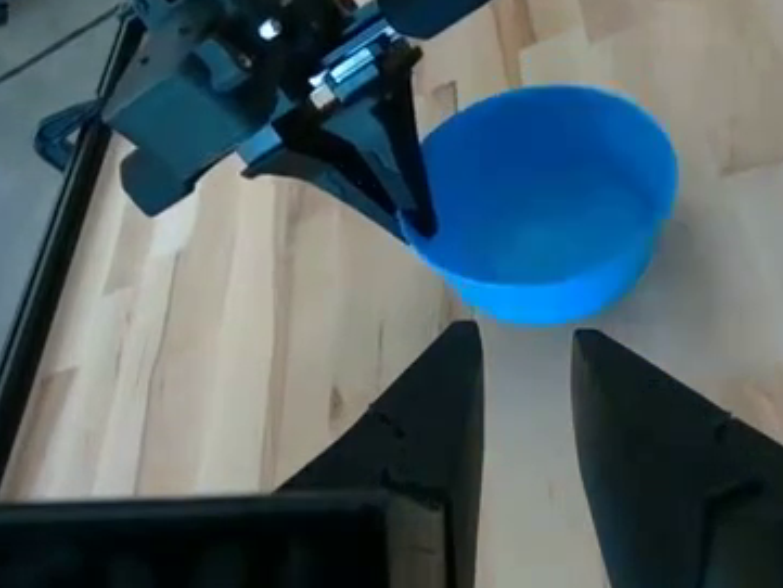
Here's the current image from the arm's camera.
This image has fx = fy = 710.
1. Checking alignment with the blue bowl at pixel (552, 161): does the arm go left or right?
right
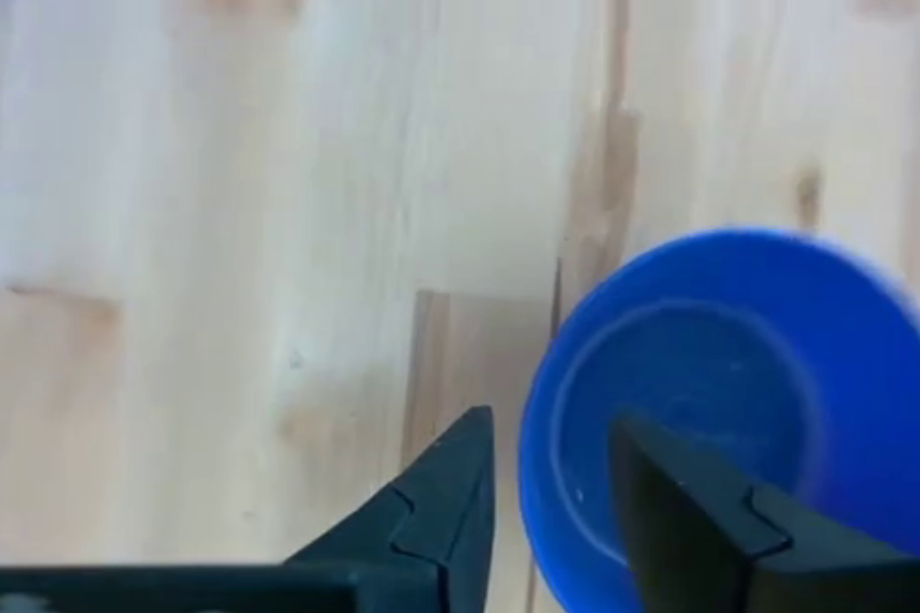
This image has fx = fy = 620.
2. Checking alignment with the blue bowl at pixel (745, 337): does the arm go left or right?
right
